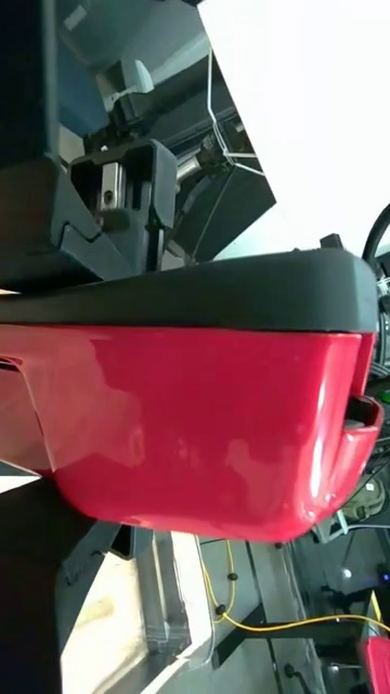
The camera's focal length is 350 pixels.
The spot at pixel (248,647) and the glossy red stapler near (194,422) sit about 286.7 cm from each other.
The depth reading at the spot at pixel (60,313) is 6.7 cm.
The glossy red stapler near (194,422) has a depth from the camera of 5.9 cm.
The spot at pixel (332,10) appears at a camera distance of 31.9 cm.
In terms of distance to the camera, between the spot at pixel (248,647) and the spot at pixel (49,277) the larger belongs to the spot at pixel (248,647).
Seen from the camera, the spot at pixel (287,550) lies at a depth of 328.5 cm.
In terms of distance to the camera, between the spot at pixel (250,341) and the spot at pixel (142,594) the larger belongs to the spot at pixel (142,594).
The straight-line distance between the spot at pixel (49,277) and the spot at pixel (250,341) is 4.5 cm.
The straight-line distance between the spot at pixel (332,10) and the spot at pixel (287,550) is 376.4 cm.
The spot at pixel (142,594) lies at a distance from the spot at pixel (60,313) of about 57.8 cm.
